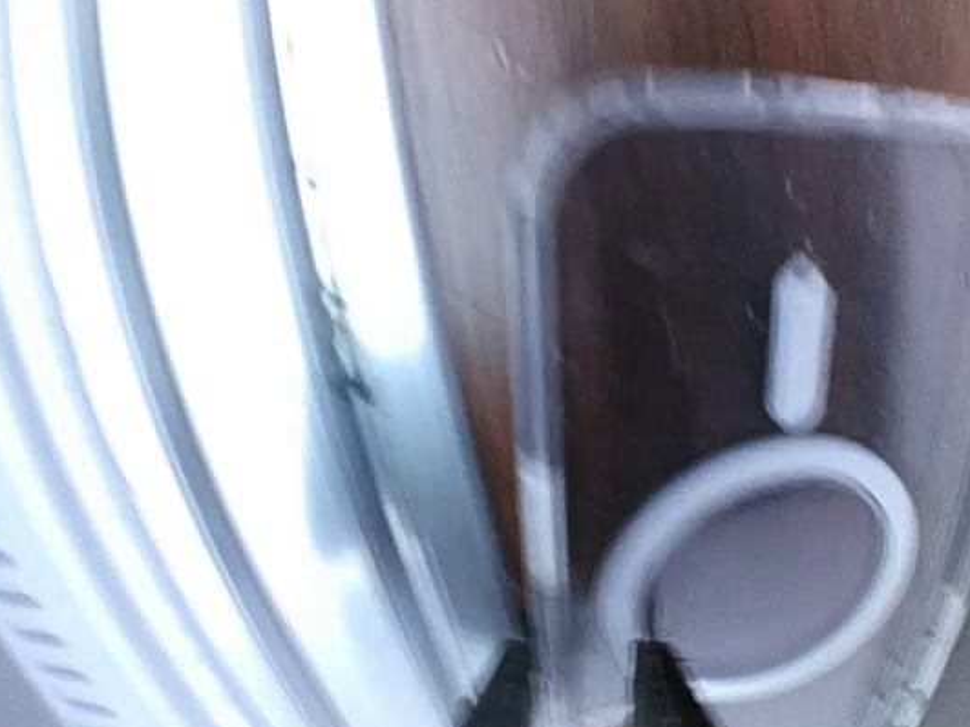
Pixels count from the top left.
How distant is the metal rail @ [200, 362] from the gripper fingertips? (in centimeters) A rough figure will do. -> 8 cm
